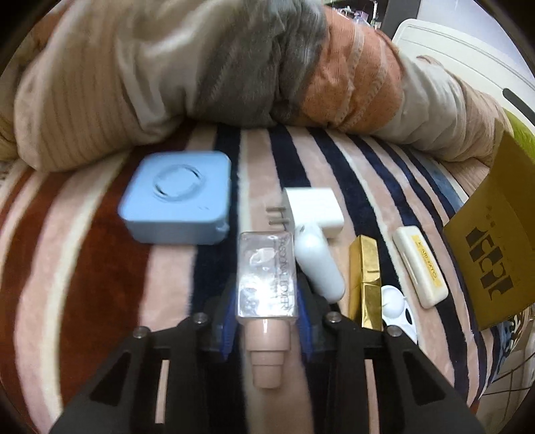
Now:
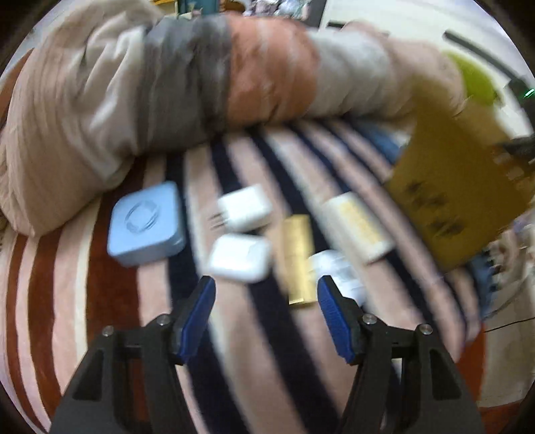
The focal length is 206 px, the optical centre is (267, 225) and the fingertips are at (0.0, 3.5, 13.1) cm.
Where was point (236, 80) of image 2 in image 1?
[323, 69]
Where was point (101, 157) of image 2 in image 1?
[149, 95]
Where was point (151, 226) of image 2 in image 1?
[187, 197]
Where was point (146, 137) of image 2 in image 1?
[209, 92]
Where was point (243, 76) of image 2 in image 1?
[331, 69]
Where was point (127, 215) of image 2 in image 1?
[157, 175]
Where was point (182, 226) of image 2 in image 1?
[228, 210]
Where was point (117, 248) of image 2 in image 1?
[132, 213]
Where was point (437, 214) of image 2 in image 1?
[494, 267]
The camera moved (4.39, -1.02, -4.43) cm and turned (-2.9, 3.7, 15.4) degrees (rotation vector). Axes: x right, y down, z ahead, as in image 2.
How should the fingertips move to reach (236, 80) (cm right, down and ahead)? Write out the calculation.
Same point in image 1: (323, 69)
Lens distortion: too large to triangulate
Depth ≈ 23.0 cm
Right of the camera ≈ -4.3 cm
Down from the camera ≈ -20.2 cm
From the fingertips = (right, down, depth) - fingertips = (-4.3, -20.2, 23.0) - (0.0, 3.5, 13.1) = (-4.3, -23.7, 9.9) cm
Would the fingertips close on that exact spot? no
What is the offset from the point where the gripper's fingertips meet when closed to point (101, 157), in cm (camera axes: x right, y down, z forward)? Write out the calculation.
Same point in image 1: (149, 95)
Lens distortion: noticeable, but triangulation still works here
With the camera's turn undone = (149, 95) rotated by (2.9, -3.7, -15.4) degrees = (92, 115)
Shift in y = 115 - 157 = -42 px
Pixels from centre = 115 - 225 = -110 px
Depth = (focal length * move down - pixels from centre * move ahead) / shift = (206 * (-1.02) - (-110) * (-4.43)) / (-42) = (-210.12 - 487.3) / (-42) = -697.42 / (-42) = 16.6 cm
Right of the camera ≈ -18.7 cm
Down from the camera ≈ -7.8 cm
From the fingertips = (right, down, depth) - fingertips = (-18.7, -7.8, 16.6) - (0.0, 3.5, 13.1) = (-18.7, -11.3, 3.5) cm
Would the fingertips close on that exact spot? no
